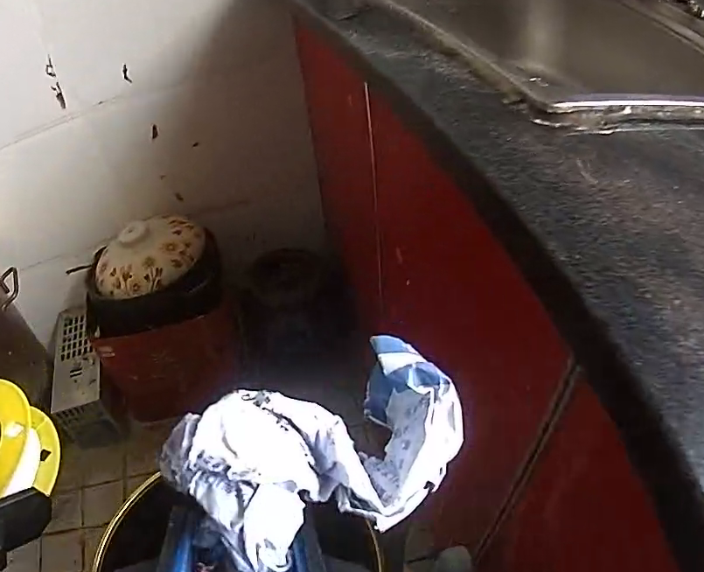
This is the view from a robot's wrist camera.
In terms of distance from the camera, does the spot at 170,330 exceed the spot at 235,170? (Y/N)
N
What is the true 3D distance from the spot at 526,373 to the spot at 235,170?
80.8 centimeters
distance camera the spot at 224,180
103.3 centimeters
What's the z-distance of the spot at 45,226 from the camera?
96.5 centimeters
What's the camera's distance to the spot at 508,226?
24.7 centimeters
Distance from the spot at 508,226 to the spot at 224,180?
86.7 centimeters
